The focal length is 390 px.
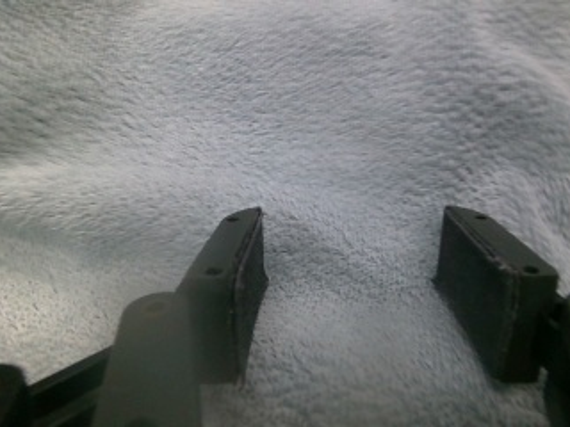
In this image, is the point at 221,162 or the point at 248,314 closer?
the point at 248,314

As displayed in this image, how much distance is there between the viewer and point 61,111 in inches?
6.82

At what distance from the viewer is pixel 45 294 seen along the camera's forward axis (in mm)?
132

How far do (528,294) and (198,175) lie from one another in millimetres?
121

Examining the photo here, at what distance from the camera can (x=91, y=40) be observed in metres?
0.18

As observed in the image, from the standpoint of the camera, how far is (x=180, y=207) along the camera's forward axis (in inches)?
5.46

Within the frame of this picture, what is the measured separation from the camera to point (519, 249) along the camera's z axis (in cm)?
7.7

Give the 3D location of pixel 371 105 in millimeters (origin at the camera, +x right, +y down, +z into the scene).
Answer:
(34, -42, 149)

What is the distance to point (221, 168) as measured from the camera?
0.16 metres

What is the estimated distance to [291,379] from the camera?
0.09 meters

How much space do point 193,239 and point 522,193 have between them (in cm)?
10.4

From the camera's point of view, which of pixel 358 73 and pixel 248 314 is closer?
pixel 248 314

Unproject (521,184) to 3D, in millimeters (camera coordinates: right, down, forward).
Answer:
(74, -9, 116)

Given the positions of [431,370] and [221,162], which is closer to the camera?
[431,370]

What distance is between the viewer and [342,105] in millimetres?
153

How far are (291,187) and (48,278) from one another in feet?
0.29

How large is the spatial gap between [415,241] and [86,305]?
0.339ft

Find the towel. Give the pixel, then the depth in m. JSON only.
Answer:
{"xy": [316, 116], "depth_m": 0.155}
